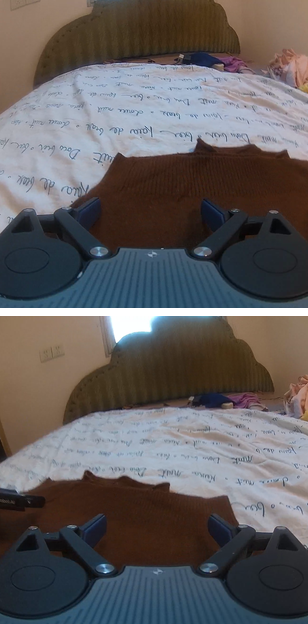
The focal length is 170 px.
est. distance the surface at column 85, row 362 to the green scalloped headboard at column 171, row 370 = 61.8 centimeters
est. distance the surface at column 195, row 392 to the surface at column 91, row 494 = 130.1 centimeters
est. distance the surface at column 216, row 340 to the surface at column 233, row 364 = 27.6 centimeters
est. distance the surface at column 31, row 494 to the surface at column 301, row 485 = 47.2 centimeters
sensor-to-green scalloped headboard at column 171, row 370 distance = 115.6 centimeters
farther target (the surface at column 216, row 340, the surface at column 301, row 485) = the surface at column 216, row 340
